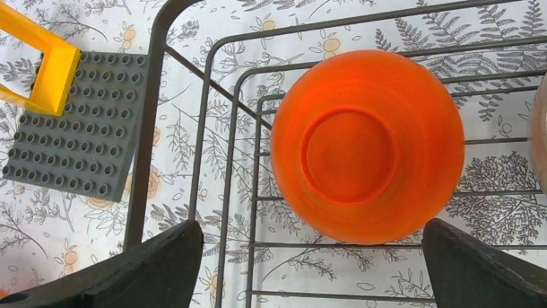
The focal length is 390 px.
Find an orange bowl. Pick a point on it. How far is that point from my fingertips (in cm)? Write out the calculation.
Where the fingertips would meet: at (311, 228), depth ≈ 14.9 cm
Orange bowl: at (367, 136), depth ≈ 17.9 cm
Forward = object depth - fingertip depth = 17.9 - 14.9 = 3.0 cm
Right of the fingertips ≈ 2.5 cm
Down from the fingertips ≈ -3.9 cm
Straight-line distance = sqrt(forward^2 + right^2 + down^2) = sqrt(3.0^2 + 2.5^2 + (-3.9)^2) = 5.5 cm
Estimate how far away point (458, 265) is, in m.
0.11
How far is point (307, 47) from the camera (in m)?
0.30
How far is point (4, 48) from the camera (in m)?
0.40
